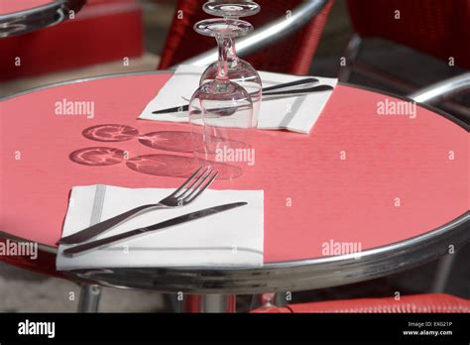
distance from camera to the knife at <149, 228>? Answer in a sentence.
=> The knife at <149, 228> has a depth from the camera of 1.46 meters.
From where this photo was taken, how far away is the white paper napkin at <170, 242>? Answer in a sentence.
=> Relative to the camera, the white paper napkin at <170, 242> sits at a depth of 1.44 meters.
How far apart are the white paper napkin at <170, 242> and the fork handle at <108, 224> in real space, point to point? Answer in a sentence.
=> The distance of the white paper napkin at <170, 242> from the fork handle at <108, 224> is about 0.07 meters.
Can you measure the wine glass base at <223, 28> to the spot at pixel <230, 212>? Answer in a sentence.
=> The direct distance between the wine glass base at <223, 28> and the spot at pixel <230, 212> works out to 0.24 meters.
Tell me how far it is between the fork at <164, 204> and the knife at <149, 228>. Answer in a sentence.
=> The fork at <164, 204> and the knife at <149, 228> are 0.06 meters apart.
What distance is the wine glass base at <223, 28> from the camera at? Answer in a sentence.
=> The depth at the wine glass base at <223, 28> is 1.61 meters.
